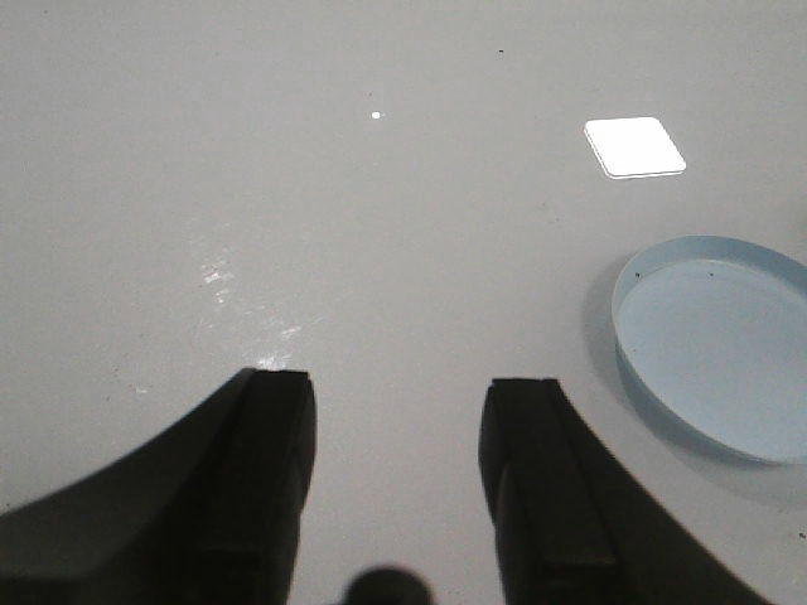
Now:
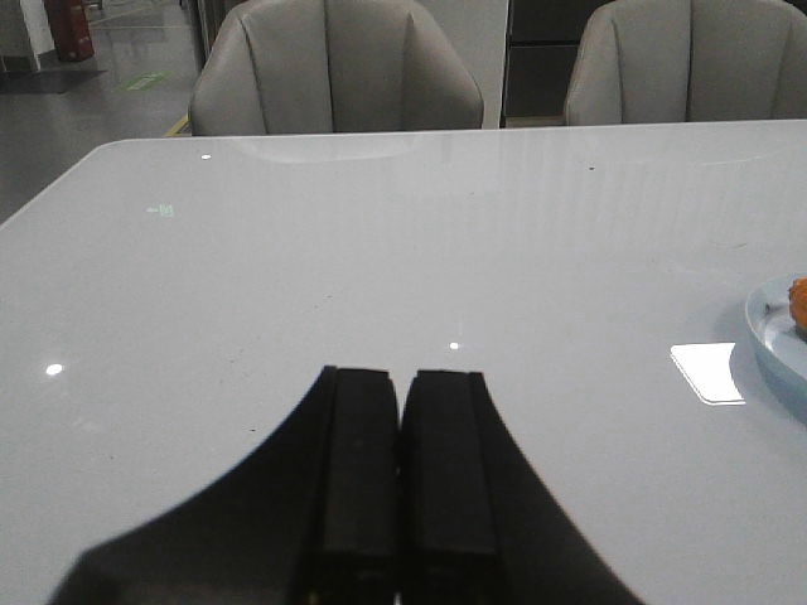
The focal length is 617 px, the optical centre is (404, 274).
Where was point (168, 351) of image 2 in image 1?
[47, 358]
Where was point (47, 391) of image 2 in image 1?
out of view
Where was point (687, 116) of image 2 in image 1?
out of view
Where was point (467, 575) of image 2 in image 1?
on the gripper
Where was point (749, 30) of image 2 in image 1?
out of view
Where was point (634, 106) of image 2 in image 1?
out of view
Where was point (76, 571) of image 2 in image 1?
on the gripper
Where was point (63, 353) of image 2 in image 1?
out of view
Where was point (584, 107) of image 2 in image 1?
out of view
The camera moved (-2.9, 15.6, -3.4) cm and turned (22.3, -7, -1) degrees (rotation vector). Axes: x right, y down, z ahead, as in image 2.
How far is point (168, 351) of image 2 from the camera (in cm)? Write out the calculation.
Match in image 1: (47, 358)
Lens distortion: small
With the camera's turn undone = (47, 358) rotated by (-22.3, 7, 1) degrees = (98, 609)
Shift in y = 609 - 351 = 258 px
Pixels from centre = 609 - 274 = 335 px
Depth = (focal length * move down - pixels from centre * move ahead) / shift = (617 * 15.6 - 335 * (-3.4)) / 258 = (9625.2 - (-1139)) / 258 = 10764.2 / 258 = 41.7 cm
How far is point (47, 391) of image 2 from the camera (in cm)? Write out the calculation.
Match in image 1: out of view, so can't triangulate
Depth by eye ≈ 38.2 cm
